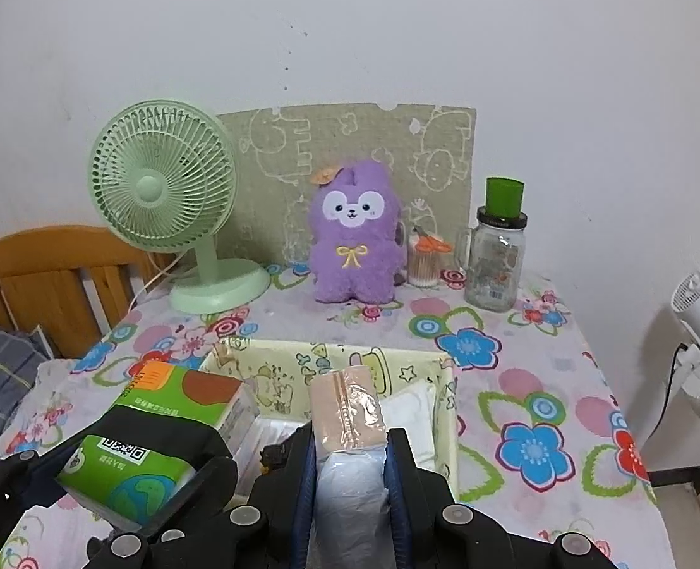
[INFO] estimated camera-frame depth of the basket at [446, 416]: 236 millimeters
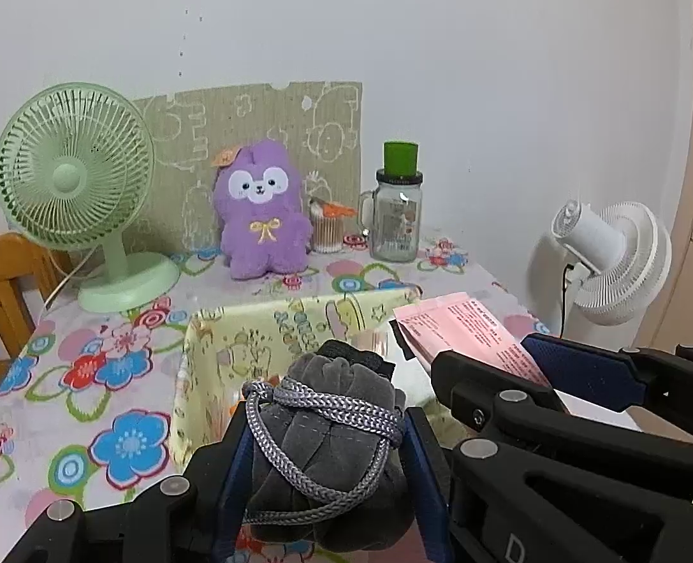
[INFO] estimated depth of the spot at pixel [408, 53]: 603 millimeters
